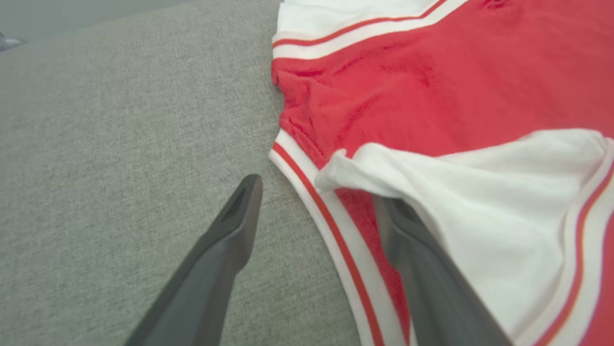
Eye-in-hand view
Operator: Could you estimate how far the jersey seen at (487, 67) is from the camera? Reply in plain English.
Robot: I'd estimate 0.164 meters.
